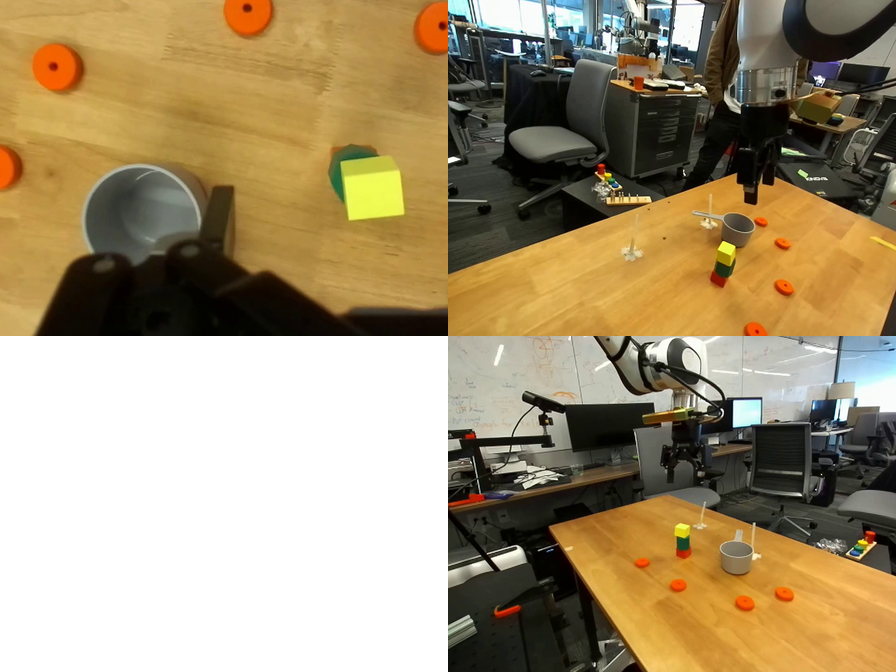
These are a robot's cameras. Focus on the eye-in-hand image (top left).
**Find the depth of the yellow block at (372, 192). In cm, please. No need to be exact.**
28 centimeters from the camera.

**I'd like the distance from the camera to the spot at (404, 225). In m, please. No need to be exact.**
I'd estimate 0.38 meters.

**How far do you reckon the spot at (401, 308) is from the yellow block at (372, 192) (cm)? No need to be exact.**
About 17 centimeters.

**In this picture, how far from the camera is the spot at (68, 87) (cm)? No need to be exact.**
Roughly 39 centimeters.

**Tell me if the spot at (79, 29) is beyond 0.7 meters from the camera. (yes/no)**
No

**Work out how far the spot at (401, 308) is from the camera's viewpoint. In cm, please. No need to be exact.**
The spot at (401, 308) sits about 40 centimeters away.

